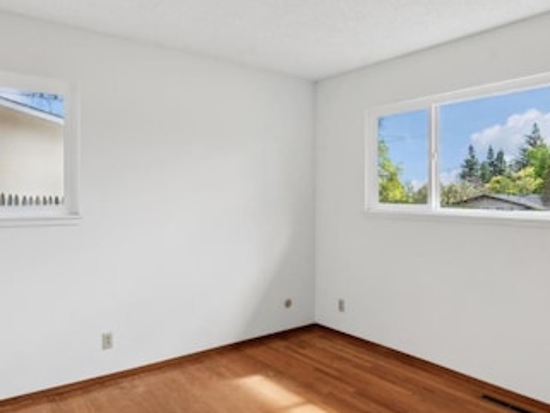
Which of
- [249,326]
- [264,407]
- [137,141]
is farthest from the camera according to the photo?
[249,326]

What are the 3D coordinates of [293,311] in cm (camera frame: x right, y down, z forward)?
(20, 104, 450)

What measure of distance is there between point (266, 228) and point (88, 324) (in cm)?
172

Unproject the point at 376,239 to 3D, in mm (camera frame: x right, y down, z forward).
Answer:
(913, 288, 3977)

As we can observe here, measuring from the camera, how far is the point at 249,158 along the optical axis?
13.5 feet

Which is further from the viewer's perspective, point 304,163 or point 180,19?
point 304,163

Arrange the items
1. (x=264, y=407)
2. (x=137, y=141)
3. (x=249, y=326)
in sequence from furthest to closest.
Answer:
(x=249, y=326)
(x=137, y=141)
(x=264, y=407)

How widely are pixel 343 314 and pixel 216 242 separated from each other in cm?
144

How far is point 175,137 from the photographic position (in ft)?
12.0

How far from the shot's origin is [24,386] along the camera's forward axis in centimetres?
301

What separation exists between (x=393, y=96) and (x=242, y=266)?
6.60 feet

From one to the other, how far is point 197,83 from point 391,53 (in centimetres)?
164

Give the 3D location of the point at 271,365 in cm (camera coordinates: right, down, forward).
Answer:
(-2, 127, 361)

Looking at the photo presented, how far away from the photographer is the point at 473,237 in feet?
10.6

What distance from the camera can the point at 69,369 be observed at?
318 cm

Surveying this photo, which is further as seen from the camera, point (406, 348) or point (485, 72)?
point (406, 348)

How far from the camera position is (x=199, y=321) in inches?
150

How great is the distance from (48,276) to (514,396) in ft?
10.7

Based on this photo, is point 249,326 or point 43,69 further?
point 249,326

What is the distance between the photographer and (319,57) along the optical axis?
377 centimetres

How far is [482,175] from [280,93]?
2.01 meters

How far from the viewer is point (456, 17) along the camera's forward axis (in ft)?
9.43

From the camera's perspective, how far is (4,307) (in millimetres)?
2933
